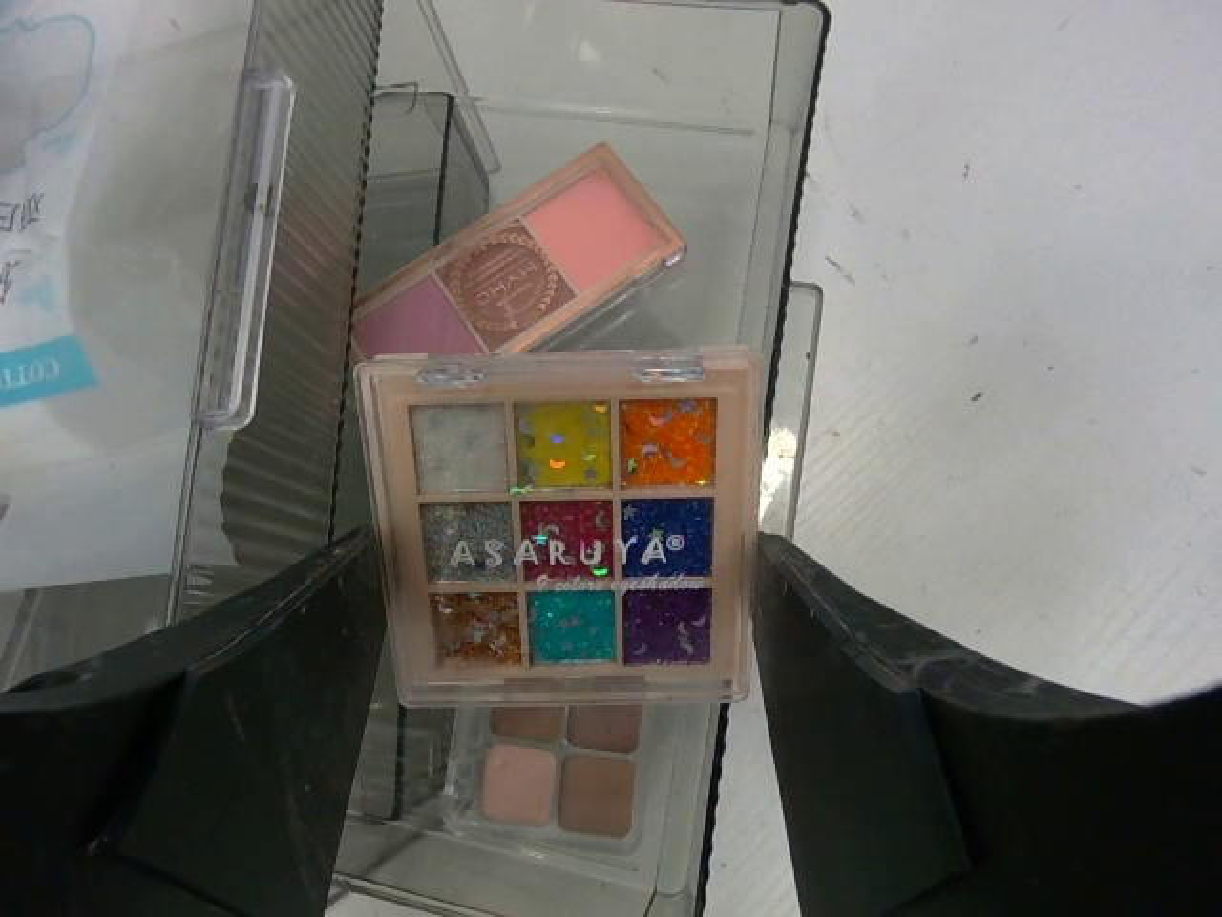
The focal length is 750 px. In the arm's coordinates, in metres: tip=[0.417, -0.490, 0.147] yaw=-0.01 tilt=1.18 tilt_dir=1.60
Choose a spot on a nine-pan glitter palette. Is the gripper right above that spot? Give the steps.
Nine-pan glitter palette: pixel (558, 545)
Going straight down, the gripper lands at: (569, 550)
Gap right in the image ~ -0.001 m
Gap up in the image ~ 0.000 m
Image right, in the arm's axes = (cos(yaw), sin(yaw)) = (cos(-0.01), sin(-0.01)) = (1.000, -0.010)
Image up, in the arm's axes = (-sin(yaw), cos(yaw)) = (0.010, 1.000)
Move = gap right * image right + gap up * image up = -0.001 * (1.000, -0.010) + 0.000 * (0.010, 1.000) = (-0.001, 0.000) m
Target = tip + move = (0.417, -0.490) + (-0.001, 0.000) = (0.416, -0.490) m
Distance to move = sqrt((-0.001)**2 + 0.000**2) = 0.001 m
Lined up (within 0.02 m)? 0.001 < 0.02, so yes
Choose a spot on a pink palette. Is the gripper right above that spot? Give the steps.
Pink palette: pixel (526, 268)
Going straight down, the gripper lands at: (569, 550)
Gap right in the image ~ -0.023 m
Gap up in the image ~ 0.097 m
Image right, in the arm's axes = (cos(yaw), sin(yaw)) = (cos(-0.01), sin(-0.01)) = (1.000, -0.010)
Image up, in the arm's axes = (-sin(yaw), cos(yaw)) = (0.010, 1.000)
Move = gap right * image right + gap up * image up = -0.023 * (1.000, -0.010) + 0.097 * (0.010, 1.000) = (-0.022, 0.097) m
Target = tip + move = (0.417, -0.490) + (-0.022, 0.097) = (0.395, -0.393) m
Distance to move = sqrt((-0.022)**2 + 0.097**2) = 0.099 m
Lined up (within 0.02 m)? 0.099 >= 0.02, so no
